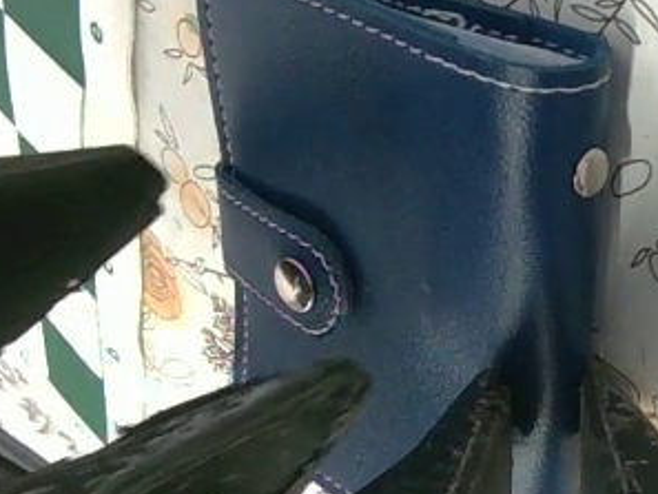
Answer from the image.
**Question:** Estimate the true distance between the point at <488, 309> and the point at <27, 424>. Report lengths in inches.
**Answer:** 13 in

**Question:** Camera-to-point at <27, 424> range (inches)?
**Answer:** 17 in

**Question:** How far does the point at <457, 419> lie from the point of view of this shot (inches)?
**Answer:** 5 in

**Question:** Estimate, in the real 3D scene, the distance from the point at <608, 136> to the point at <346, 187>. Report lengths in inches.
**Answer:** 2 in

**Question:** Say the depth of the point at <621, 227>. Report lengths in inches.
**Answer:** 5 in

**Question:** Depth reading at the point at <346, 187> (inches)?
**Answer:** 6 in

